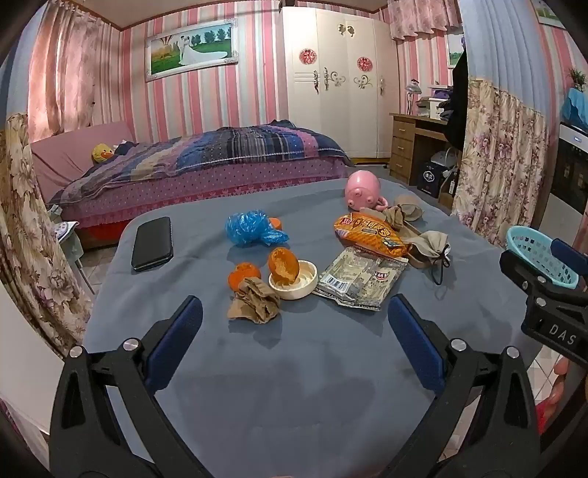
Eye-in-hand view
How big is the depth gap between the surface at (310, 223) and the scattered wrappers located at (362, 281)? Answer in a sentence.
Along the optical axis, the surface at (310, 223) is offset behind the scattered wrappers located at (362, 281) by 6.0 inches.

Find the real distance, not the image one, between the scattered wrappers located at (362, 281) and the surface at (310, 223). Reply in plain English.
Straight-line distance, the scattered wrappers located at (362, 281) to the surface at (310, 223): 7.1 inches.

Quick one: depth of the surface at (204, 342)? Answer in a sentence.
From where the picture was taken, the surface at (204, 342) is about 8.4 inches away.

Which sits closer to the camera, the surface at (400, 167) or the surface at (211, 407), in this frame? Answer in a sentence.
When the surface at (400, 167) and the surface at (211, 407) are compared by distance to the camera, the closer is the surface at (211, 407).

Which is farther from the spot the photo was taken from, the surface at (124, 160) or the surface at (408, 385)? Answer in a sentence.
Between the surface at (124, 160) and the surface at (408, 385), the greater distance from the camera belongs to the surface at (124, 160).

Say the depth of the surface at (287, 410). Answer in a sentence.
From the viewpoint of this photo, the surface at (287, 410) is 6.0 inches away.

